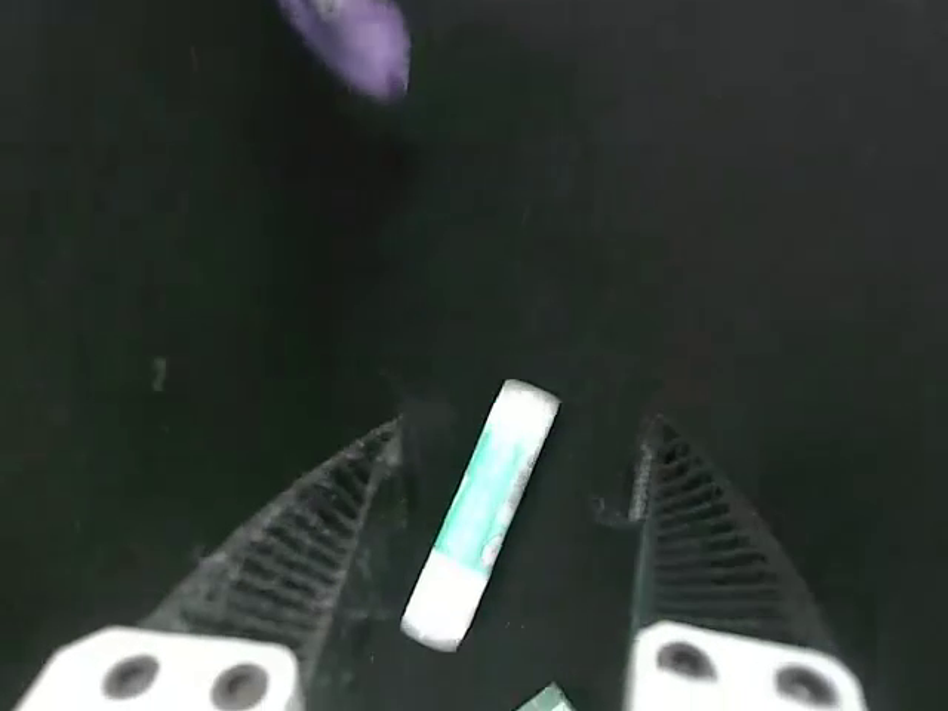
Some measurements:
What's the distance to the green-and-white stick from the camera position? ~22.4 centimetres
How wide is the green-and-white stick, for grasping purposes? ~2.1 centimetres
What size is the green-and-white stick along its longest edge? ~9.2 centimetres
